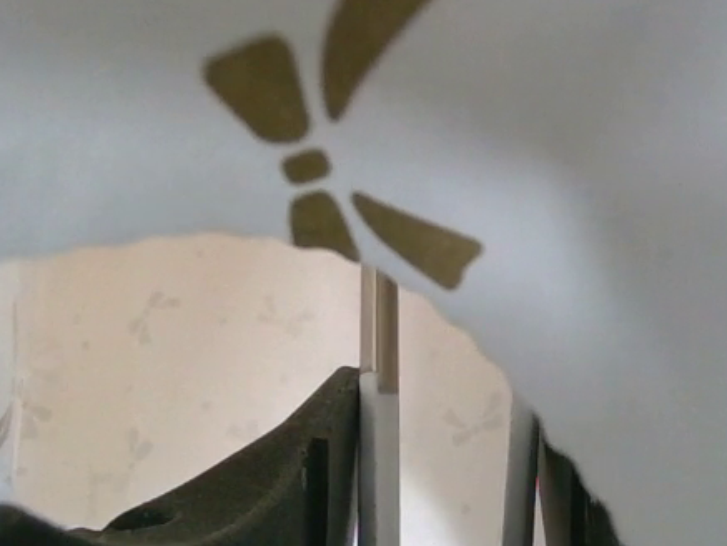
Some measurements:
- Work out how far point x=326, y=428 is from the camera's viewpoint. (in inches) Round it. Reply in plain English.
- The distance from the camera to point x=326, y=428 is 4 in.
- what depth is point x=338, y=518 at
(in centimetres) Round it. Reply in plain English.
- Point x=338, y=518 has a depth from the camera of 11 cm.
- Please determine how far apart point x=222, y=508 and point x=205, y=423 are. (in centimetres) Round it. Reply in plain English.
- From point x=222, y=508 to point x=205, y=423 it is 18 cm.
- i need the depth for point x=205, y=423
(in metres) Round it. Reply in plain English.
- Point x=205, y=423 appears at a camera distance of 0.26 m.
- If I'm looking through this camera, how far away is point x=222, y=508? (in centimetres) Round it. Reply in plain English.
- From the lens, point x=222, y=508 is about 8 cm away.
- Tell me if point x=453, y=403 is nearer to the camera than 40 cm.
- yep
